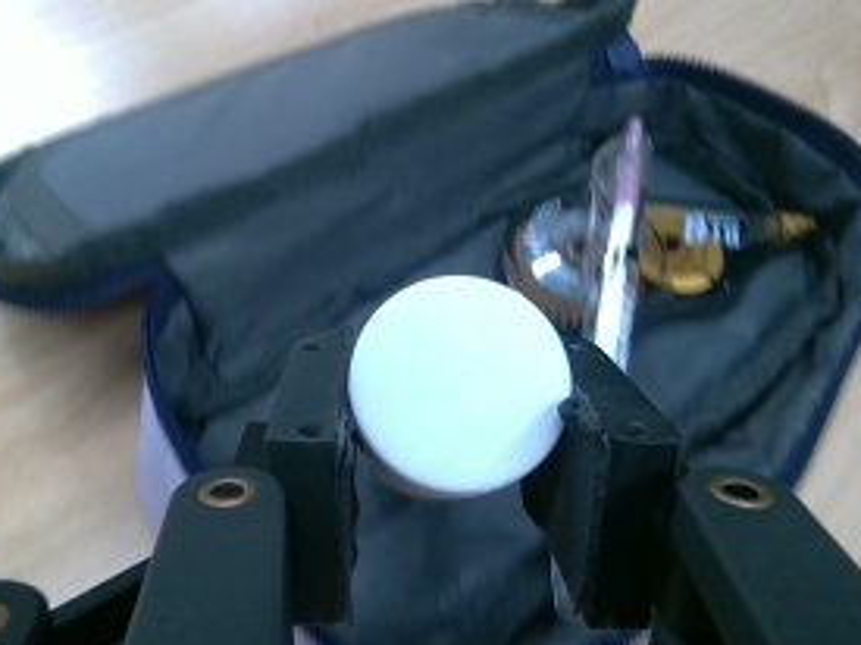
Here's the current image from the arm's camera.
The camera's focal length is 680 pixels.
The span of the white ball from edge to edge is three centimetres.
Between the pencil case and the white ball, the one that comes first in depth is the white ball.
Taking depth into account, the white ball located at (458, 364) and the pencil case located at (333, 180) are eleven centimetres apart.
